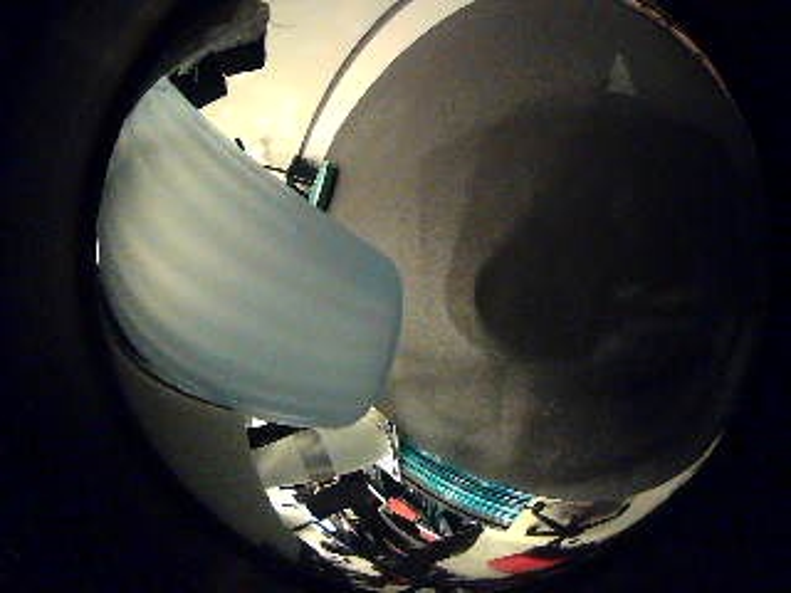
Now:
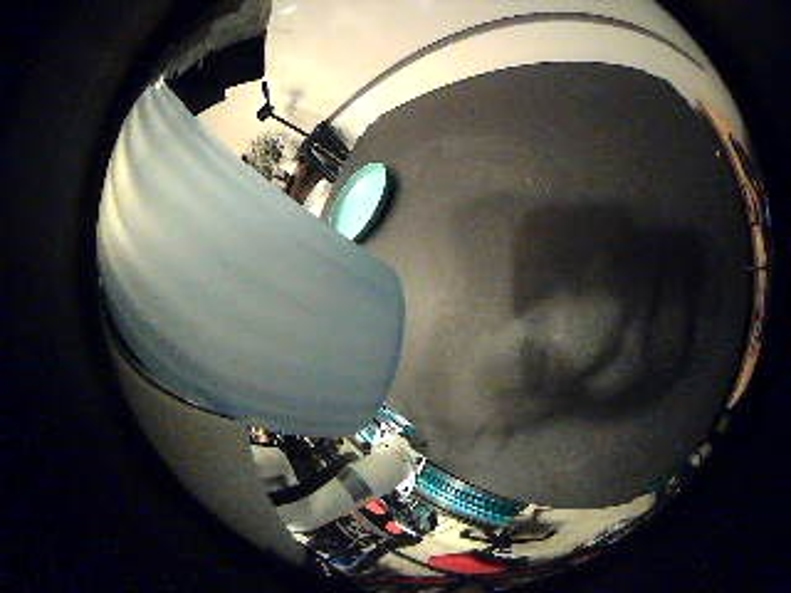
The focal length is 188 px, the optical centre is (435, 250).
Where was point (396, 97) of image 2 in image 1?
[340, 112]
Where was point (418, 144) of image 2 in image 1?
[351, 134]
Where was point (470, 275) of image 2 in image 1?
[368, 189]
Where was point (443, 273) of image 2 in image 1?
[355, 201]
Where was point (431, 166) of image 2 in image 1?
[355, 142]
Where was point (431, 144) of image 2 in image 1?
[357, 129]
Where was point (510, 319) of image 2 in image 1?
[387, 199]
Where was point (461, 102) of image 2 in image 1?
[376, 91]
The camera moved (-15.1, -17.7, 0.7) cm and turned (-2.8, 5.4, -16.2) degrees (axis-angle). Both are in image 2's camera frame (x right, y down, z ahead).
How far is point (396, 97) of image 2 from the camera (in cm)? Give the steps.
In image 1: (340, 112)
Lens distortion: too large to triangulate
Depth by eye ~ 63.9 cm
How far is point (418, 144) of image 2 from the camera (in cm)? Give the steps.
In image 1: (351, 134)
Lens distortion: too large to triangulate
Depth by eye ~ 45.9 cm
